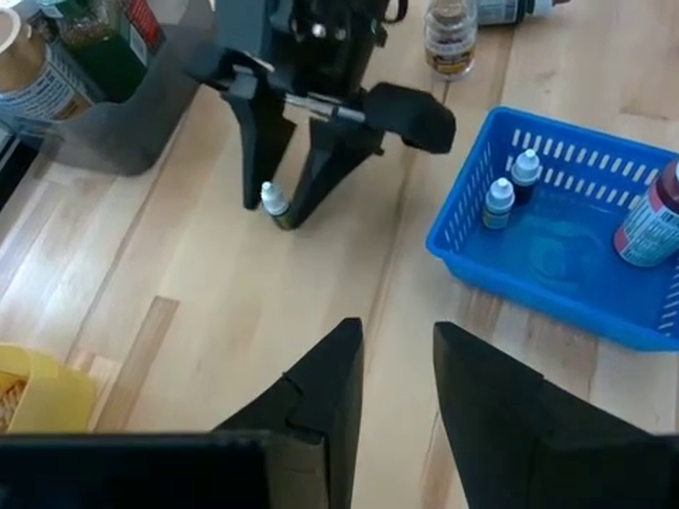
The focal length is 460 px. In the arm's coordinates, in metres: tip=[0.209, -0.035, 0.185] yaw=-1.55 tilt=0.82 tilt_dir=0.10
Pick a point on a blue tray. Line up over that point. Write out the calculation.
Blue tray: at (565, 306)
Where the gripper would land: (400, 431)
Offset right in the picture ≈ 0.089 m
Offset up in the picture ≈ 0.054 m
Picture right, in the arm's axes = (cos(yaw), sin(yaw)) = (cos(-1.55), sin(-1.55)) = (0.021, -1.000)
Picture up, in the arm's axes = (-sin(yaw), cos(yaw)) = (1.000, 0.021)
Move = offset right · picture right + offset up · picture up = 0.089 · (0.021, -1.000) + 0.054 · (1.000, 0.021) = (0.056, -0.088) m
Target = tip + move = (0.209, -0.035) + (0.056, -0.088) = (0.265, -0.123) m
Distance to move = √(0.056² + (-0.088)²) = 0.104 m
Lined up already (within 0.02 m)? 0.104 ≥ 0.02, so no
